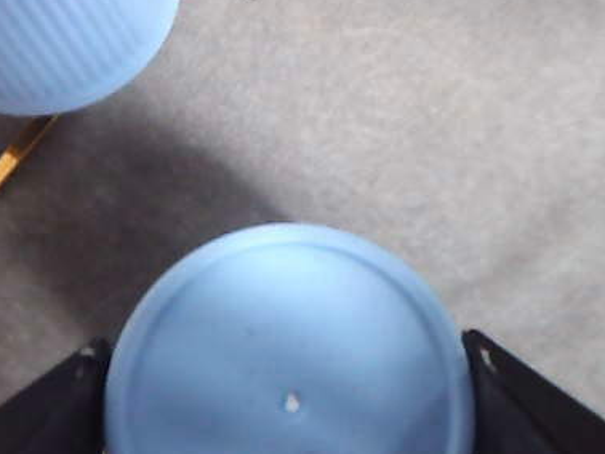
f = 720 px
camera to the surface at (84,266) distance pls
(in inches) 10
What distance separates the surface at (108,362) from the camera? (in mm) 118
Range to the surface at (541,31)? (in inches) 11
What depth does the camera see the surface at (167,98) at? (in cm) 26
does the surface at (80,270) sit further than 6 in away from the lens yes
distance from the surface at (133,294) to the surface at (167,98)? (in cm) 7
